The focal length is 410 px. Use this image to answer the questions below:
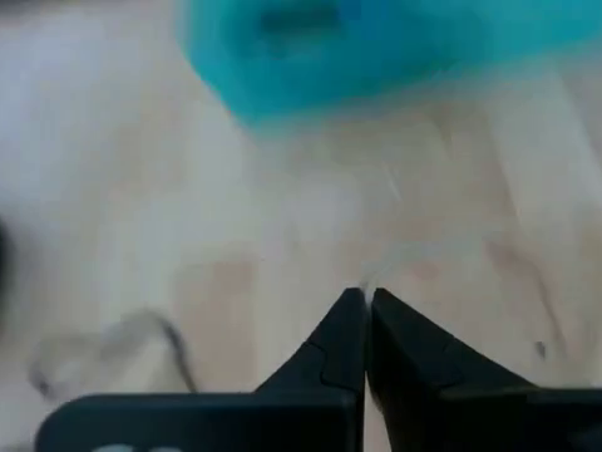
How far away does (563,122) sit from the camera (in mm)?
219

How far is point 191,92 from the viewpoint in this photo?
0.964ft

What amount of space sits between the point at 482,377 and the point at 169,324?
0.626ft

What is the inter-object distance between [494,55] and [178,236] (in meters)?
0.224

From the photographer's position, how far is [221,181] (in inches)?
9.99

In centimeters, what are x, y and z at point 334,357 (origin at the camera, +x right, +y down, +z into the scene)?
(0.6, 2.2, 6.8)

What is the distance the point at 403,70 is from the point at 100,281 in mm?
225

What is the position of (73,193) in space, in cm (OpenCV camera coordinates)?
(-15.0, -2.1, 27.6)

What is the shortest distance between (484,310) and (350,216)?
84mm

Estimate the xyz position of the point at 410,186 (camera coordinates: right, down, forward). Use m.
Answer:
(0.061, -0.022, 0.224)

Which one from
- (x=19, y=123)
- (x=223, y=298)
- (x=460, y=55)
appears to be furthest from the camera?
(x=19, y=123)

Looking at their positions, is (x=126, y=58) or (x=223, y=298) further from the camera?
(x=126, y=58)

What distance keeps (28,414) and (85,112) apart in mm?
204

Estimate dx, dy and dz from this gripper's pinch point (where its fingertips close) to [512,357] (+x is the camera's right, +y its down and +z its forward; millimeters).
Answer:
(78, 39, 67)

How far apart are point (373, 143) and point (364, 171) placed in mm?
20

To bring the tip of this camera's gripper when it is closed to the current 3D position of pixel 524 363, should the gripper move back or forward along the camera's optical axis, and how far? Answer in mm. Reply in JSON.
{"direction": "forward", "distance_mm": 65}

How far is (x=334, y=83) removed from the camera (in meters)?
0.265

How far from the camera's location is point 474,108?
236mm

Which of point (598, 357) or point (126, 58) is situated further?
point (126, 58)

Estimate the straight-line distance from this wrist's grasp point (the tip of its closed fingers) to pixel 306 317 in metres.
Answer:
0.101

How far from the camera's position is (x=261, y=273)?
222 millimetres

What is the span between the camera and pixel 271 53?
284 millimetres

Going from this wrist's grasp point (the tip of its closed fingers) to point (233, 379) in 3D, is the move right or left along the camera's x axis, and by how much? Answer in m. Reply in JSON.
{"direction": "left", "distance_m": 0.049}

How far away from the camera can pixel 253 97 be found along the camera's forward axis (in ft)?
0.898

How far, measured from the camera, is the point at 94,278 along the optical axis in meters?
0.244

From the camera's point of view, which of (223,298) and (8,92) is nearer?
(223,298)

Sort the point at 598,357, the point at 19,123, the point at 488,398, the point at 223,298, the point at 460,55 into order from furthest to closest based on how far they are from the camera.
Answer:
the point at 19,123, the point at 460,55, the point at 223,298, the point at 598,357, the point at 488,398
